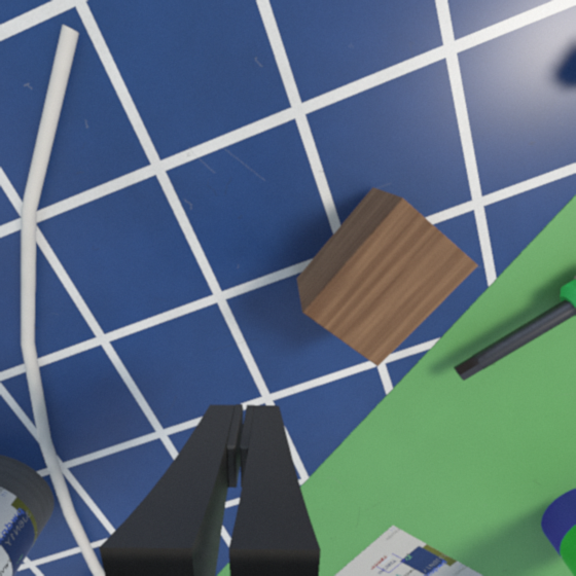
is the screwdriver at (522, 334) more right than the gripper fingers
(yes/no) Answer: yes
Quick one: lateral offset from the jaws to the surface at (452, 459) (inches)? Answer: 4 in to the right.
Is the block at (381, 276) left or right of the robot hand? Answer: My answer: right.
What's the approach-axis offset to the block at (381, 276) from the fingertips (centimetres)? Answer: Approximately 3 cm.
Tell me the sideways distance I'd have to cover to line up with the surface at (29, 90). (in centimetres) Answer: Should be 8 cm to the left.
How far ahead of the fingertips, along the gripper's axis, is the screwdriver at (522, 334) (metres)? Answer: About 0.06 m.
